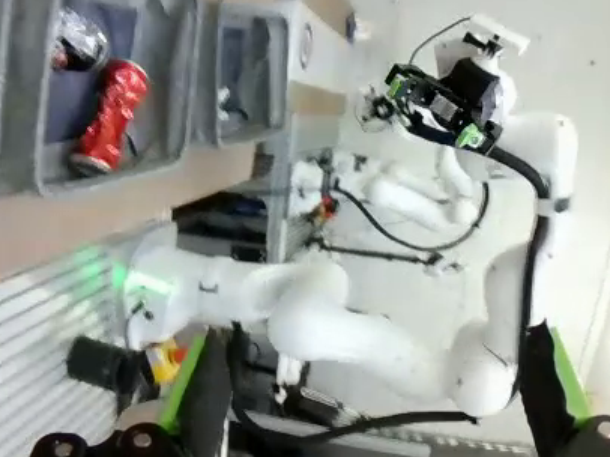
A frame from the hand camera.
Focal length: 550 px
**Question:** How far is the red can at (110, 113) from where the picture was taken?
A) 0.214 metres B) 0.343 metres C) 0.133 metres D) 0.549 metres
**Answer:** D) 0.549 metres

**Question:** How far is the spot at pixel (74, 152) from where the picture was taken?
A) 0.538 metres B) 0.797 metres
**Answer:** A) 0.538 metres

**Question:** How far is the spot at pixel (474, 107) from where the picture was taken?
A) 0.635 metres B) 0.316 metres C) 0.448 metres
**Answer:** A) 0.635 metres

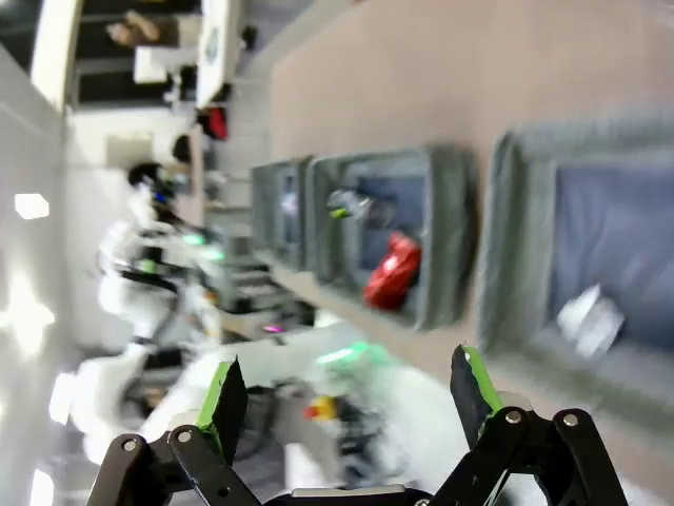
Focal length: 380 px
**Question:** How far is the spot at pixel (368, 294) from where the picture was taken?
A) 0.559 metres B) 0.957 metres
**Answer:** A) 0.559 metres

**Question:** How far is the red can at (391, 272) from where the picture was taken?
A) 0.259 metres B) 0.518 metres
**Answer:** B) 0.518 metres

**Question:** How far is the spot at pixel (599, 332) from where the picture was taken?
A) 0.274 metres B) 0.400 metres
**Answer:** A) 0.274 metres

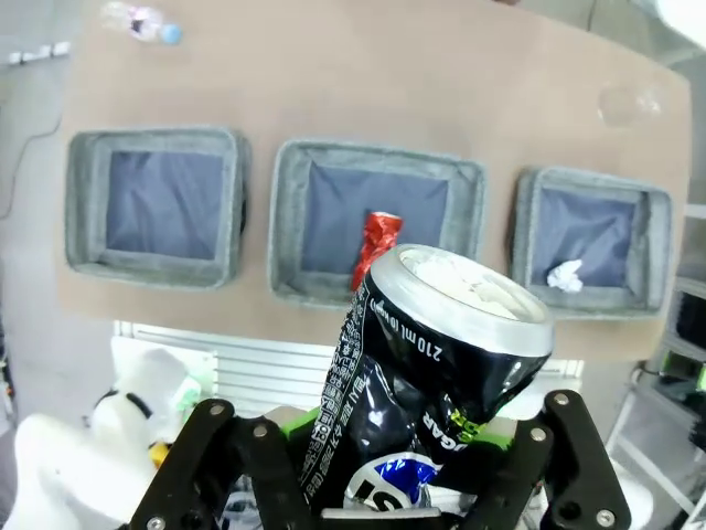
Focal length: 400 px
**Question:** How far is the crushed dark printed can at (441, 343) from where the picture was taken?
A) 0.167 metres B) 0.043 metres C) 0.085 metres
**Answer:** C) 0.085 metres

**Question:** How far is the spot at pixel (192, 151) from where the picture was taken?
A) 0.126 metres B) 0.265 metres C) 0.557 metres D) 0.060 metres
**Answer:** C) 0.557 metres

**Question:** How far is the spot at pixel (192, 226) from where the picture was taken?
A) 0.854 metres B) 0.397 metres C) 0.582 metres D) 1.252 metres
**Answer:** C) 0.582 metres

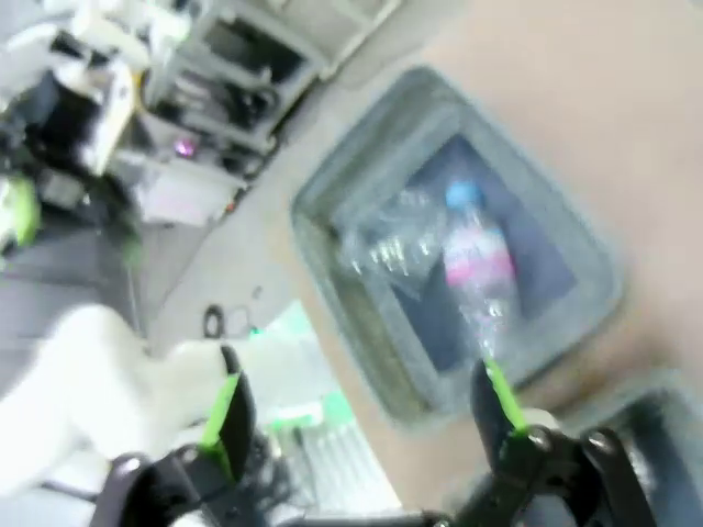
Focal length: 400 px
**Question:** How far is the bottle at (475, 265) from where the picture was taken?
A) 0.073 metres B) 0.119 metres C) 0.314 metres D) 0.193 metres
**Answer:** C) 0.314 metres

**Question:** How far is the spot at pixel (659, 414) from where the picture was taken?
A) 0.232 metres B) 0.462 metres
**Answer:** A) 0.232 metres

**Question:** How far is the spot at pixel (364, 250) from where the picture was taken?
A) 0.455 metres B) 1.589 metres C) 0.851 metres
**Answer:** A) 0.455 metres

